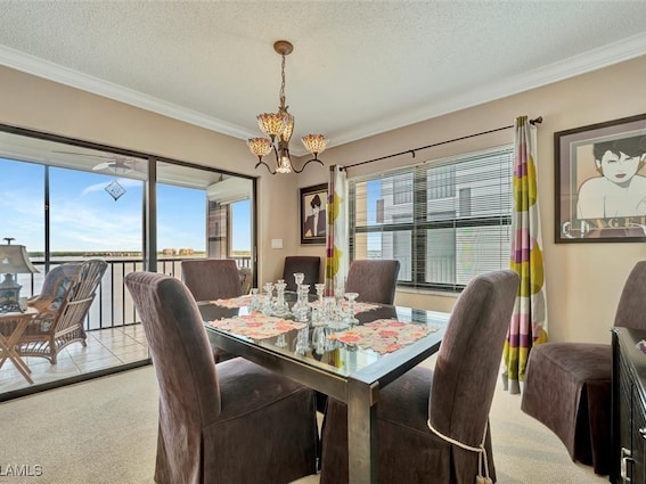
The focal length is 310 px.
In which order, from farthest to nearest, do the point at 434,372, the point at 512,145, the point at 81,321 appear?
the point at 81,321, the point at 512,145, the point at 434,372

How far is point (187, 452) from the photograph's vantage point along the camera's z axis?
1218 millimetres

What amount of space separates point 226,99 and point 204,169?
0.92m

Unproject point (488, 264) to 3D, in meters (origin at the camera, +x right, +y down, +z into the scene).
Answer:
(1.50, 0.21, 2.75)

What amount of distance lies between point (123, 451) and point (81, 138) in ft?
7.83

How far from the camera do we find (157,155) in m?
3.05

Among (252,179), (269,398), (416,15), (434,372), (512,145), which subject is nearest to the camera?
(434,372)

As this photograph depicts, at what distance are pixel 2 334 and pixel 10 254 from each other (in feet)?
2.09

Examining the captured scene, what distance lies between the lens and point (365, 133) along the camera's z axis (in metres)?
3.59

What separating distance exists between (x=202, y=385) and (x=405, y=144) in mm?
2993

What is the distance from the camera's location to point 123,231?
3.53m

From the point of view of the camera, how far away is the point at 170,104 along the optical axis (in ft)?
9.83

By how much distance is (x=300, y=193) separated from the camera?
4.37 meters

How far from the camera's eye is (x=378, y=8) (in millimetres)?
1771

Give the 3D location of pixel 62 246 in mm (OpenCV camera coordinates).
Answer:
(-2565, 45, 3054)

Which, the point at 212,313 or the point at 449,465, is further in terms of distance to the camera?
the point at 212,313

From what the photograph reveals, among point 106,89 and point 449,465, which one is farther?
point 106,89

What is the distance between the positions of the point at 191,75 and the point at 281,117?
1.13 meters

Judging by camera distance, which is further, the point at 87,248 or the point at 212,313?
the point at 87,248

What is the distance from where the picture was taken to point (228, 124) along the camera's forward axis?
11.3ft

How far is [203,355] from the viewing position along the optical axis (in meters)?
1.13

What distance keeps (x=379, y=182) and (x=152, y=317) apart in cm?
292

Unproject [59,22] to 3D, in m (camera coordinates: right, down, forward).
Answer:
(-1.63, -1.36, 1.92)
